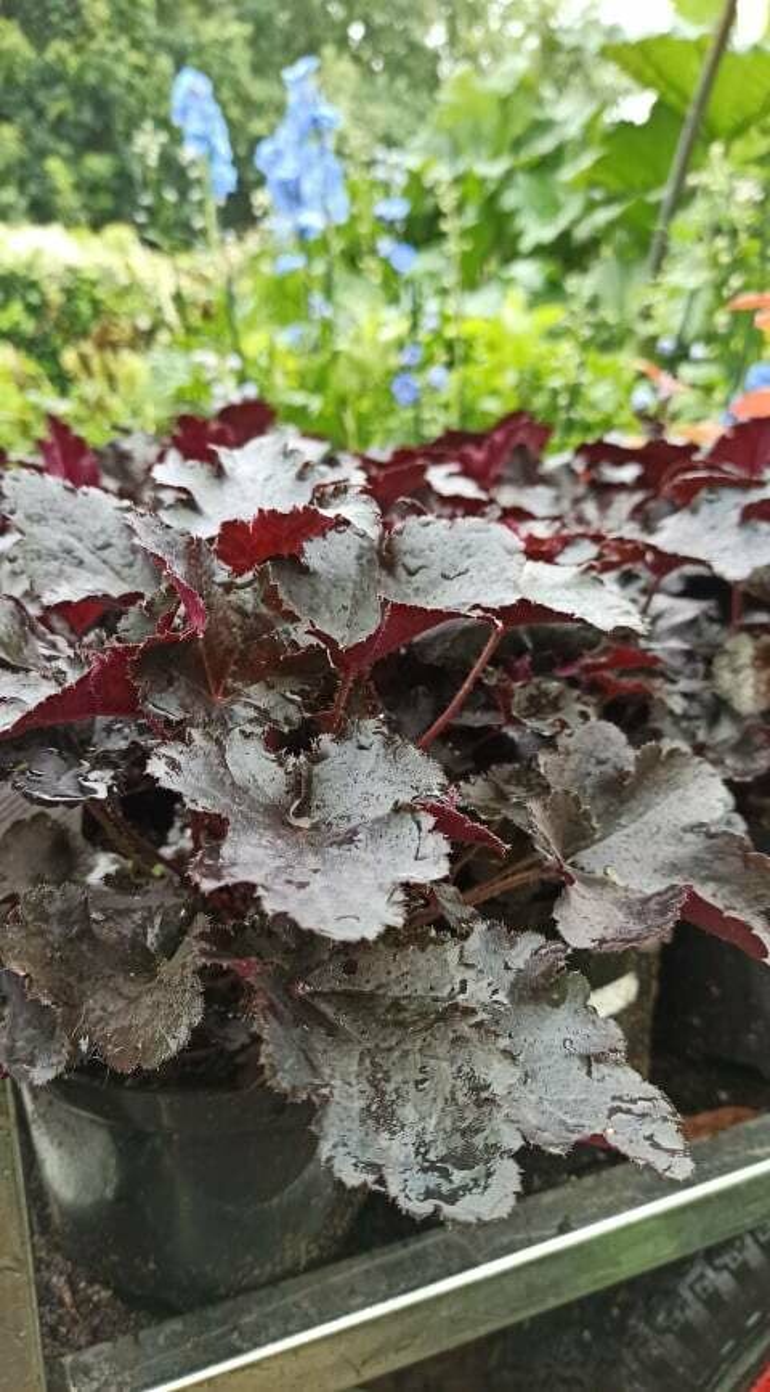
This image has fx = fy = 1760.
(1) Would a ruler show the dark purple leaf near [459, 1068] as wider than 6.7in?
Solution: no
(2) Checking: how far is the black plastic pot near [183, 1188] from the dark purple leaf near [459, 1068]? In inches, please.
Solution: 5.2
(3) At what distance from the camera does the black plastic pot near [183, 1188] appear? In inches, please.
Solution: 24.1
